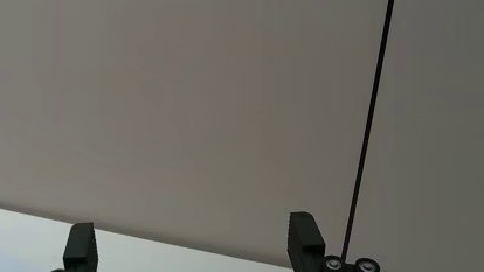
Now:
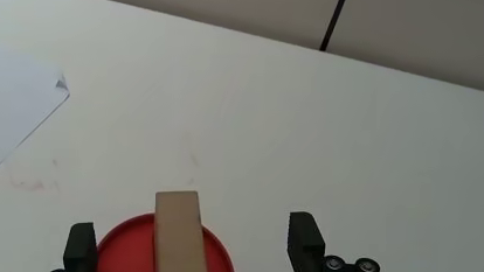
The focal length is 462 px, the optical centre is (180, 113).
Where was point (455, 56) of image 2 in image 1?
out of view
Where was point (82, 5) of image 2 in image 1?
[145, 253]
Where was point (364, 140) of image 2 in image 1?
out of view
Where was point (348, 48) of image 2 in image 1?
out of view
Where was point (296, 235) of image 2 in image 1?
on the gripper
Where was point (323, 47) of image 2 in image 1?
out of view
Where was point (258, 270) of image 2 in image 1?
out of view
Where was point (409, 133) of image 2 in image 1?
out of view
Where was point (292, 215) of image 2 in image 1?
on the gripper
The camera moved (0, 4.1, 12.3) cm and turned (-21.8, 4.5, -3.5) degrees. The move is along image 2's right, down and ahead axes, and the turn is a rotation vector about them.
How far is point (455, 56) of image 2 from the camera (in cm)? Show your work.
Match in image 1: out of view, so can't triangulate
Estimated depth ≈ 31.9 cm
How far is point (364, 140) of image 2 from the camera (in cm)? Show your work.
Match in image 1: out of view, so can't triangulate
Estimated depth ≈ 27.9 cm
